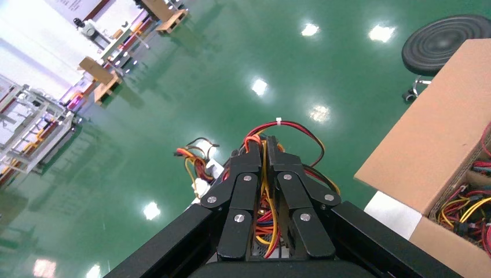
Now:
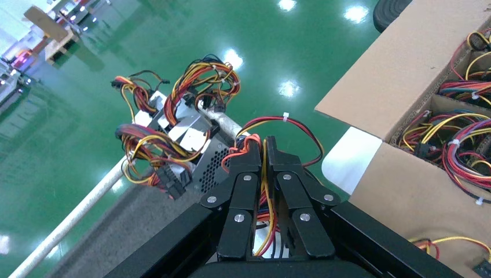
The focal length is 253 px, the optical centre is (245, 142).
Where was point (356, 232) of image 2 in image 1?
on the gripper
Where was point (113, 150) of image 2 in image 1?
[157, 184]
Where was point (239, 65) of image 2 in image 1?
[270, 99]
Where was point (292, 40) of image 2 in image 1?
[321, 73]
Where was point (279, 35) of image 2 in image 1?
[307, 68]
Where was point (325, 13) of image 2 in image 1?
[352, 45]
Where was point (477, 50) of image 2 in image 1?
out of view
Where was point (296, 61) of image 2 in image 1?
[325, 94]
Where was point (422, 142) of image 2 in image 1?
[461, 220]
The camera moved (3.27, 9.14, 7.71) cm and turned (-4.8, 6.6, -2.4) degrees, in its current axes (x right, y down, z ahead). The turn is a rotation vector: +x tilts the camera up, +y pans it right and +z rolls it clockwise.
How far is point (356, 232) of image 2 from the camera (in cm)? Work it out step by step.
In image 1: it moves with the camera, so can't triangulate
Depth by eye ≈ 9.0 cm
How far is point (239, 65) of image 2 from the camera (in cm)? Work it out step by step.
In image 1: (270, 99)
Lens distortion: small
Corrected for the turn = (270, 99) rotated by (4.8, -6.6, 2.4) degrees = (243, 78)
Parallax in y = 78 - 65 = 13 px
Pixels from centre = 78 - 142 = -64 px
Depth = (focal length · move down - pixels from centre · move ahead) / parallax = (253 · 9.14 - (-64) · 7.71) / 13 = (2312.42 - (-493.44)) / 13 = 2805.86 / 13 = 215.8 cm
